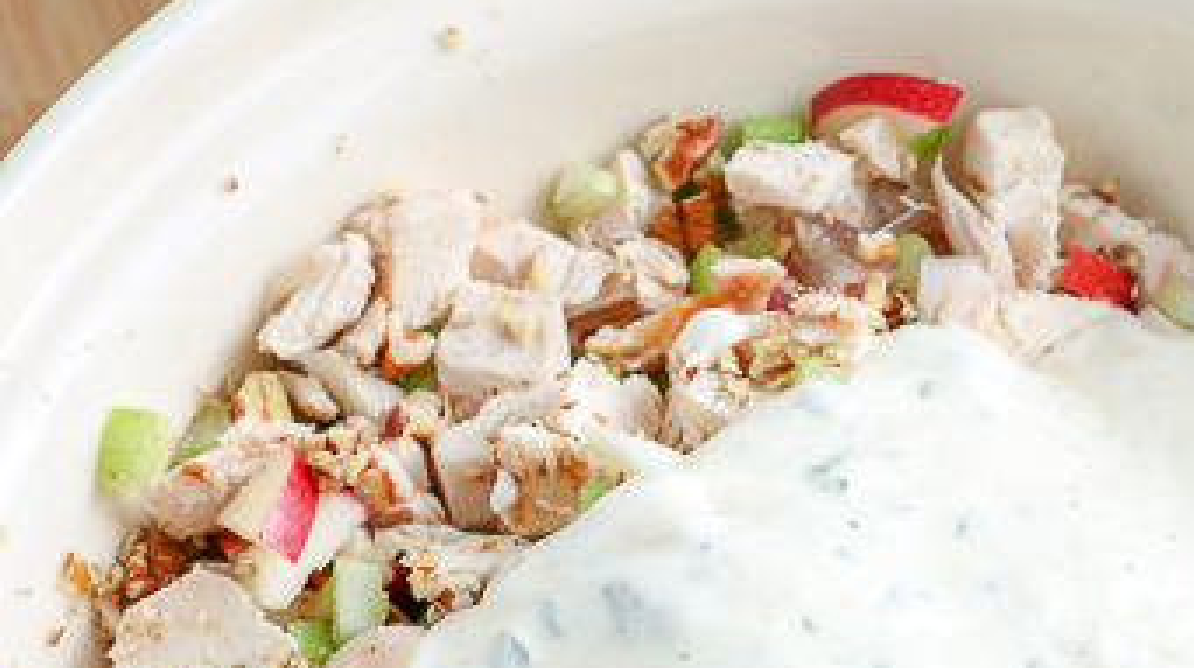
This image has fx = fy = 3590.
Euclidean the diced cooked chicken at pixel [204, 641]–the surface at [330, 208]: 6.1 centimeters
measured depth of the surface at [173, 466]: 46.2 centimeters
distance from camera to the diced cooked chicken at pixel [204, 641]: 45.0 centimeters
